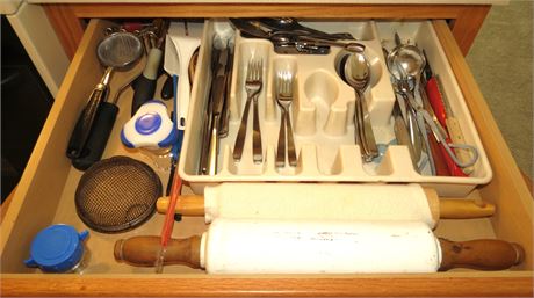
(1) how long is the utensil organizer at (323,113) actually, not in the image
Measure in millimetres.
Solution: 371mm
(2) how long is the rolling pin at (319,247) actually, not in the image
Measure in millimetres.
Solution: 424mm
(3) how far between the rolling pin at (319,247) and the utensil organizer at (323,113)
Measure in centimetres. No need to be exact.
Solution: 25cm
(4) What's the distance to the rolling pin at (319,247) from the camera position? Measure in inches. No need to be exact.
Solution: 24in
